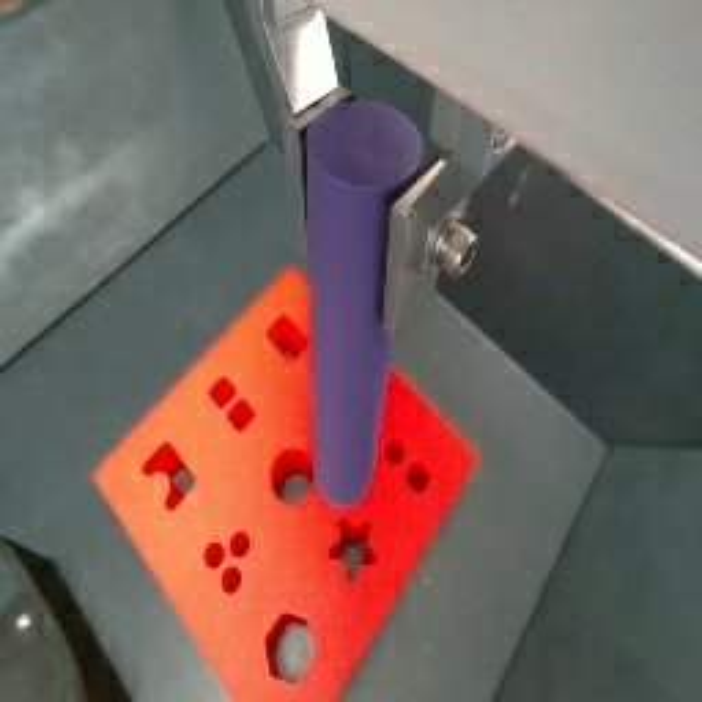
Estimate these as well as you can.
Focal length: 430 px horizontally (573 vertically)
### closer to camera: point (37, 349) or the star located at (352, 547)?
the star located at (352, 547)

### So how far is the star located at (352, 547) from point (412, 519)? (Unit: cm) No need to be exact. Write numbers in words.
six centimetres

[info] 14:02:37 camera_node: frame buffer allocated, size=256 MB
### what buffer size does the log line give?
256 MB

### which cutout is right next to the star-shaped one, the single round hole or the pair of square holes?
the single round hole is nearer to the star-shaped cutout.

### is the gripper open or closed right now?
it's closed around a purple cylinder.

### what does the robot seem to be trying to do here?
it seems to be fitting a peg into a matching hole in a board.

### Please tell me the depth of point (670, 541) as seen from the camera. (Unit: cm) No need to be exact. Write numbers in words.
thirty-three centimetres

